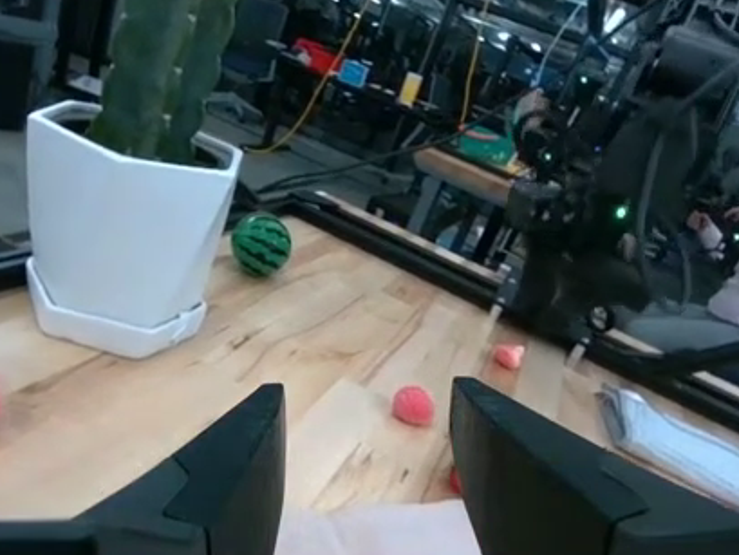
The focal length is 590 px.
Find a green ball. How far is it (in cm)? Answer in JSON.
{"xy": [262, 243], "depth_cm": 57.8}
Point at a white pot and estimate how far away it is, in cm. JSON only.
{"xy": [127, 214], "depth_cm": 35.4}
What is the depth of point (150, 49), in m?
0.355
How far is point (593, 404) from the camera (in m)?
0.600
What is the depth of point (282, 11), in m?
4.293
